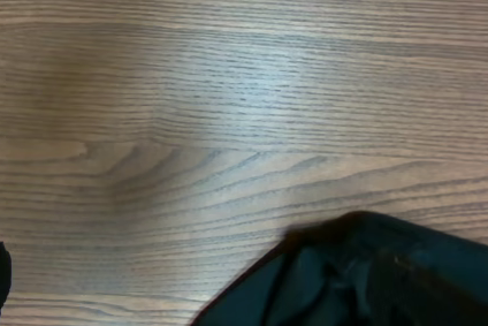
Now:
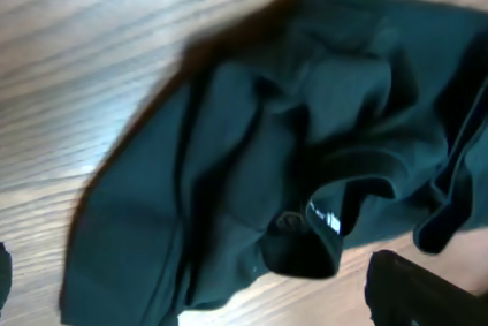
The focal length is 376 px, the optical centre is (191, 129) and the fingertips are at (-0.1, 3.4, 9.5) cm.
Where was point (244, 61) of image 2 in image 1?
[319, 250]
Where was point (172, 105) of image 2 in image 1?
[269, 267]
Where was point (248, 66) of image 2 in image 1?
[320, 253]
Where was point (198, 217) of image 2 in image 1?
out of view
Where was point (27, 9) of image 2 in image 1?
[202, 195]
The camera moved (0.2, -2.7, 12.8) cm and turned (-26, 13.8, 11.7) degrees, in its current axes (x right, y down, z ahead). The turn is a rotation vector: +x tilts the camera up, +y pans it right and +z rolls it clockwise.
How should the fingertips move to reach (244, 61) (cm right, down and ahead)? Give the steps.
Match in image 1: (319, 250)
Lens distortion: small, but the point shifts too little to triangulate reliably
Estimated depth ≈ 15.9 cm
Right of the camera = (x − centre x) × depth ÷ focal length = (244 − 191) × 15.9 ÷ 376 = 2.2 cm
Down from the camera = (y − centre y) × depth ÷ focal length = (61 − 129) × 15.9 ÷ 376 = -2.9 cm
From the fingertips = (right, down, depth) − fingertips = (2.2, -2.9, 15.9) − (-0.1, 3.4, 9.5) = (2.3, -6.3, 6.4) cm
Would the fingertips close on that exact spot? no
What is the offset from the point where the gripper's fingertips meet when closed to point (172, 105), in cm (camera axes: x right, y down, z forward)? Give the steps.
Match in image 1: (269, 267)
Lens distortion: small
With the camera's turn undone = (269, 267) rotated by (26, -13.8, -11.7) degrees = (182, 82)
Disparity in y = 82 − 105 = -23 px
Pixels from centre = 82 − 129 = -47 px
Depth = (focal length × move down − pixels from centre × move ahead) ÷ disparity = (376 × (-2.7) − (-47) × 12.8) ÷ (-23) = (-1015.2 − (-601.6)) ÷ (-23) = -413.6 ÷ (-23) = 18.0 cm
Right of the camera = (x − centre x) × depth ÷ focal length = (172 − 191) × 18.0 ÷ 376 = -0.9 cm
Down from the camera = (y − centre y) × depth ÷ focal length = (105 − 129) × 18.0 ÷ 376 = -1.1 cm
From the fingertips = (right, down, depth) − fingertips = (-0.9, -1.1, 18.0) − (-0.1, 3.4, 9.5) = (-0.8, -4.5, 8.5) cm
Would the fingertips close on that exact spot? no
